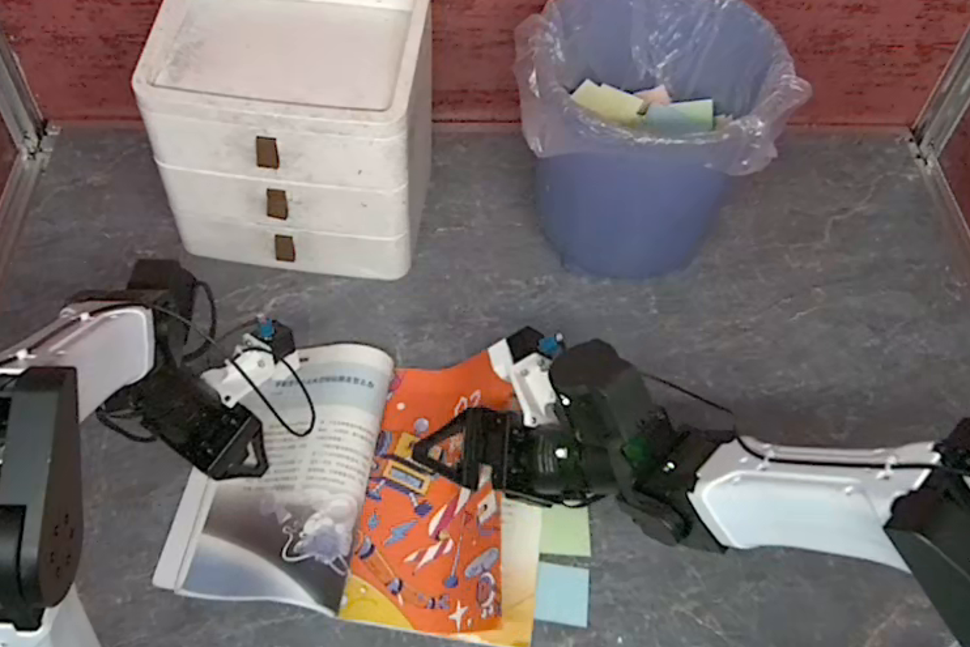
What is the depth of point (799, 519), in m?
0.587
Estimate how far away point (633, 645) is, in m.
0.835
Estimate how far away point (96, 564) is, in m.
0.879
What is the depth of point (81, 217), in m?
1.147
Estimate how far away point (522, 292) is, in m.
1.076
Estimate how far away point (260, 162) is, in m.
0.944
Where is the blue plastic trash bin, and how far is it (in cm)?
(642, 140), 84.5 cm
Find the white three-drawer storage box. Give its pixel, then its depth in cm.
(292, 127), 90.8 cm
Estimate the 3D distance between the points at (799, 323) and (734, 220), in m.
0.154
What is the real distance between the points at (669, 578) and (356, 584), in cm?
28.8
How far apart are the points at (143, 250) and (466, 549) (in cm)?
51.9
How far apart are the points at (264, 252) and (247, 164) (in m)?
0.142
